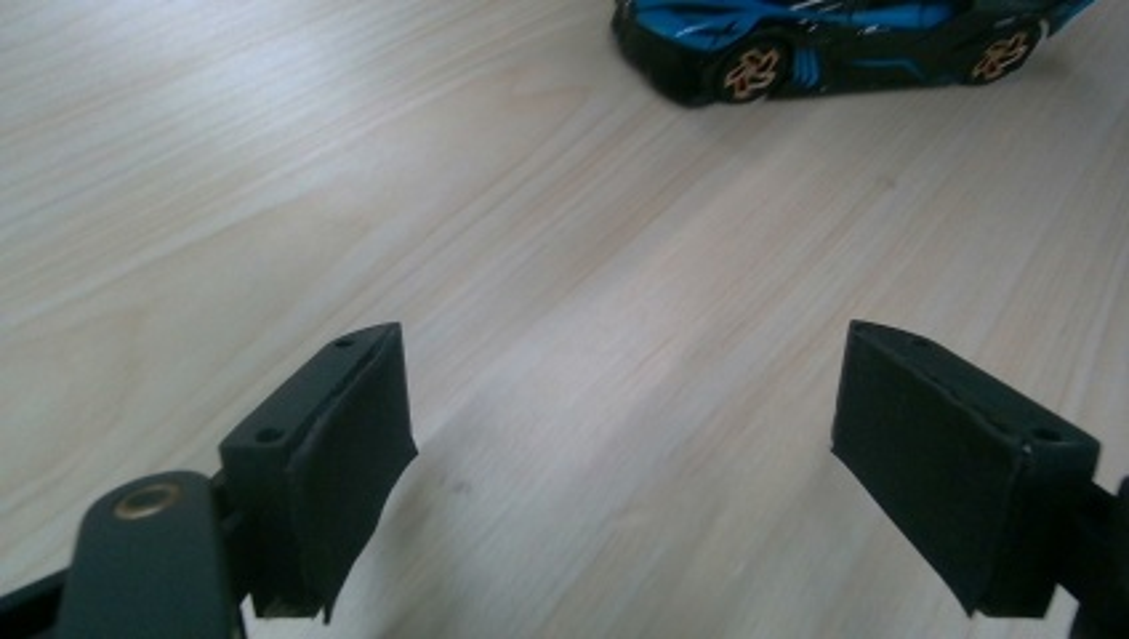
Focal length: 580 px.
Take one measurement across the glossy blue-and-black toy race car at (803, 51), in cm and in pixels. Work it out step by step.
Real size ≈ 13.3 cm
Endpoints: (624, 51), (1031, 51)
Apparent size = 1031 - 624 = 407 px
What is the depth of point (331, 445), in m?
0.066
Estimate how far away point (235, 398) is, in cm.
12.3
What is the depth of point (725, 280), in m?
0.148
